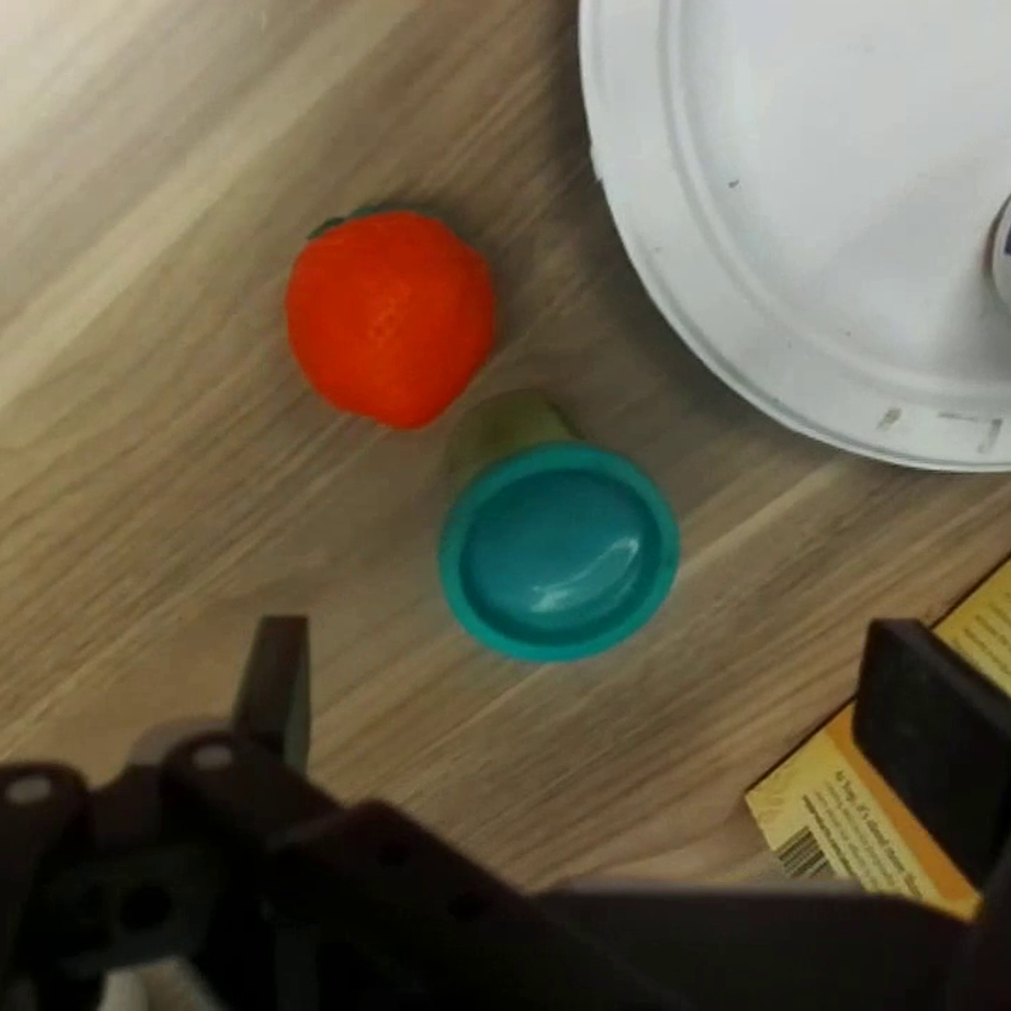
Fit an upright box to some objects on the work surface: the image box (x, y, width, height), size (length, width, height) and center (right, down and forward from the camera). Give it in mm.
- teal cup: [440, 390, 240, 273], [49, 49, 55], [7, -1, 244] mm

